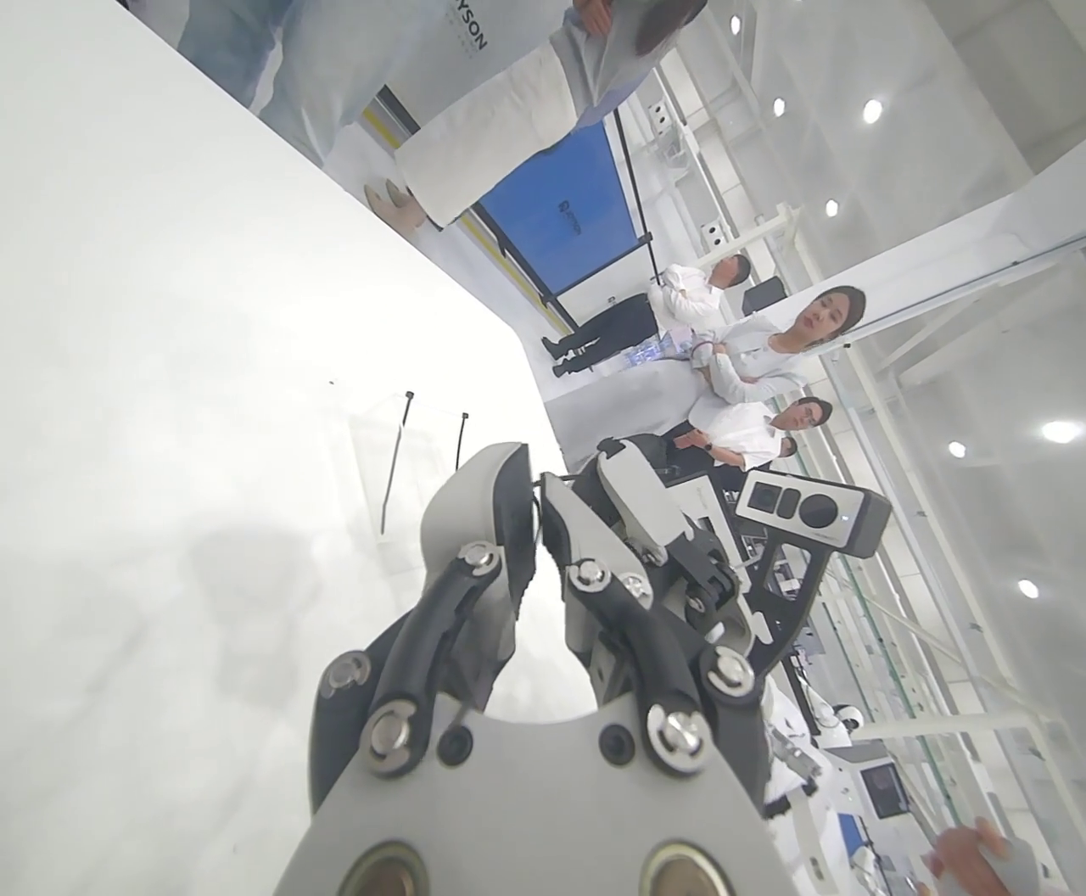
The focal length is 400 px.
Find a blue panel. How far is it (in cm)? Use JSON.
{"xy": [558, 212], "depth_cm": 248.1}
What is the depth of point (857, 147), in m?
2.71
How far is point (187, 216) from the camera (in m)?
0.21
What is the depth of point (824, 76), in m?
2.70
